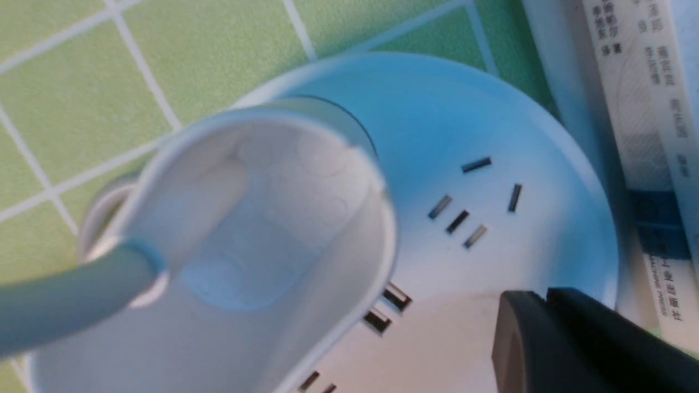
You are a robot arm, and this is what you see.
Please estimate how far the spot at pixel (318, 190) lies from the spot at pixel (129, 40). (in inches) 2.8 inches.
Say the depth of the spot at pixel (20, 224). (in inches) 6.2 inches.
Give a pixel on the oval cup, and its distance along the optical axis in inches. (261, 218), 5.2 inches
